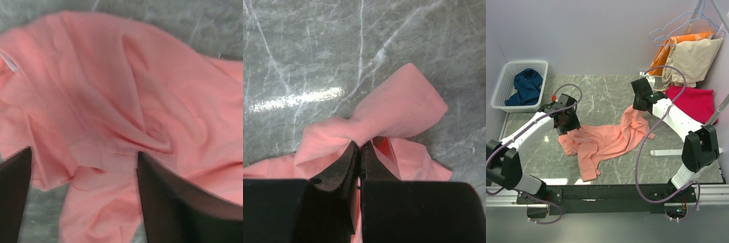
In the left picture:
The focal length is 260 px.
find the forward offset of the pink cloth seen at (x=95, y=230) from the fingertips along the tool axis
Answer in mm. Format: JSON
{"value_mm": 11}

